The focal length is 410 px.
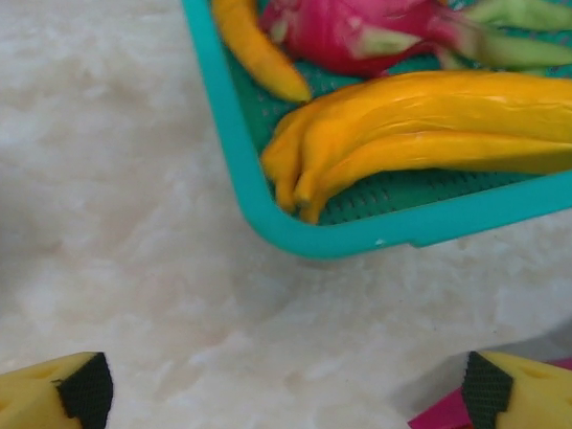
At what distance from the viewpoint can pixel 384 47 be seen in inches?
10.60

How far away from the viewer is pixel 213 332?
0.242m

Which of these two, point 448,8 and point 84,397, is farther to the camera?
point 448,8

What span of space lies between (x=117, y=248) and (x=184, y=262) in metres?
0.044

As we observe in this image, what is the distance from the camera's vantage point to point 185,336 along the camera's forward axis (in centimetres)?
23.9

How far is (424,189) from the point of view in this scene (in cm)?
29.5

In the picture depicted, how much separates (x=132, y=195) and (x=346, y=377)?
0.594 feet

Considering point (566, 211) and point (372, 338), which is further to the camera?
point (566, 211)

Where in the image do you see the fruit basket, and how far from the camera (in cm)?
(297, 238), 16.2 cm

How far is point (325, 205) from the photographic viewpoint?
0.282 m

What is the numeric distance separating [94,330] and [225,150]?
5.62 inches

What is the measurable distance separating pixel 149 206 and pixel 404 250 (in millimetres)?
174

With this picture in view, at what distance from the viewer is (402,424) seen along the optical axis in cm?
22.5

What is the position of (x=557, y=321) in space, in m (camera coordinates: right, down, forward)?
(0.175, 0.069, 0.261)

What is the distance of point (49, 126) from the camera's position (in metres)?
0.301

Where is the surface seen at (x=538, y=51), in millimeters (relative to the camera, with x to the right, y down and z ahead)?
(160, -103, 258)

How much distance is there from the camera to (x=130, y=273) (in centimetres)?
25.4

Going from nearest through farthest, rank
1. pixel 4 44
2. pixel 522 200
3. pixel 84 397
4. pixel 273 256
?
pixel 84 397
pixel 522 200
pixel 273 256
pixel 4 44
